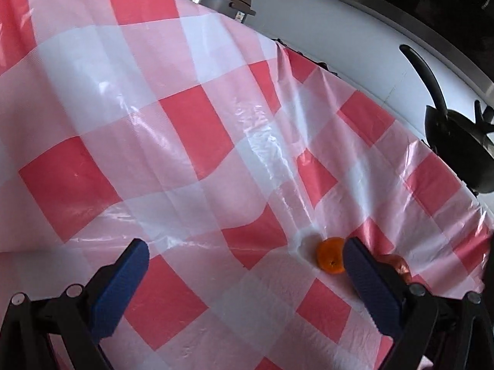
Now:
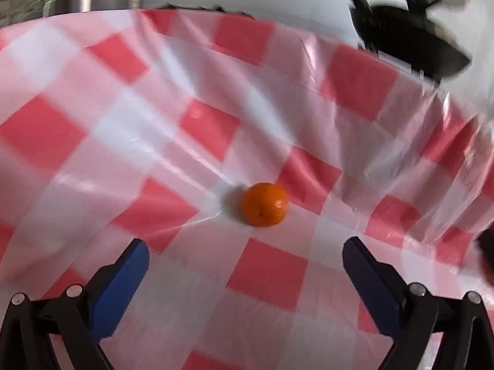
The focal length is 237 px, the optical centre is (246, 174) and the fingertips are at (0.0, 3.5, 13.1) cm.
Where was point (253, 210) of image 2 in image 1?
[329, 257]
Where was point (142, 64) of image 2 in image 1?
[277, 99]
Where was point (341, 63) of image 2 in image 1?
[427, 166]
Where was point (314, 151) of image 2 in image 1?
[382, 226]
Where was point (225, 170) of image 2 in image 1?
[314, 217]
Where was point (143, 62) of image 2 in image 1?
[277, 98]
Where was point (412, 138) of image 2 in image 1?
[451, 236]
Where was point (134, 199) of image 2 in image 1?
[252, 219]
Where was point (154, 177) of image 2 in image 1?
[271, 205]
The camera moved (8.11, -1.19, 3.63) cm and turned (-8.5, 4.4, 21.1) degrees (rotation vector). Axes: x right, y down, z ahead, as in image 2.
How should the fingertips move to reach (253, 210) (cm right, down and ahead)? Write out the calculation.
Same point in image 1: (329, 257)
Lens distortion: too large to triangulate
Depth by eye ~ 20.7 cm
Right of the camera = (x - centre x) * depth / focal length = (253 - 246) * 20.7 / 237 = 0.6 cm
Down from the camera = (y - centre y) * depth / focal length = (210 - 174) * 20.7 / 237 = 3.1 cm
From the fingertips = (right, down, depth) - fingertips = (0.6, 3.1, 20.7) - (0.0, 3.5, 13.1) = (0.6, -0.4, 7.6) cm
Between the fingers? no
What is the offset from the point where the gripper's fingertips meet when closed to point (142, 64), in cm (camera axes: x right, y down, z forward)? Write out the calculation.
Same point in image 1: (277, 99)
Lens distortion: too large to triangulate
Depth by eye ~ 20.1 cm
Right of the camera ~ -10.4 cm
Down from the camera ~ -11.0 cm
From the fingertips = (right, down, depth) - fingertips = (-10.4, -11.0, 20.1) - (0.0, 3.5, 13.1) = (-10.4, -14.5, 7.0) cm
Between the fingers? no
